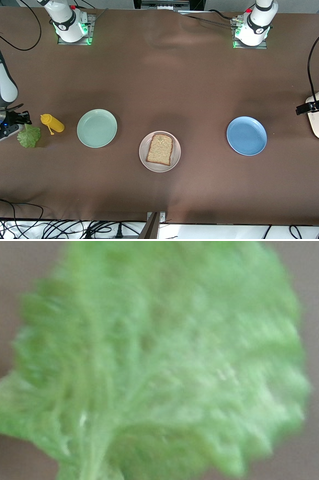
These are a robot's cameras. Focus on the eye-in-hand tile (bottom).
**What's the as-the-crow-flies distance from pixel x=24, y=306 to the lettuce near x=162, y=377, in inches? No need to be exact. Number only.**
3

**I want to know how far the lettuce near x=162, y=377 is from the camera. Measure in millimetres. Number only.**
147

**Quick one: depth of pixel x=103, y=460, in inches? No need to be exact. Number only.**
5

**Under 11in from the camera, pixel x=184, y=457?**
yes

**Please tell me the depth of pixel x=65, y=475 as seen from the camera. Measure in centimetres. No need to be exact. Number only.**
13

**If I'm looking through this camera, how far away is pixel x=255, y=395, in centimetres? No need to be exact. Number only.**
16

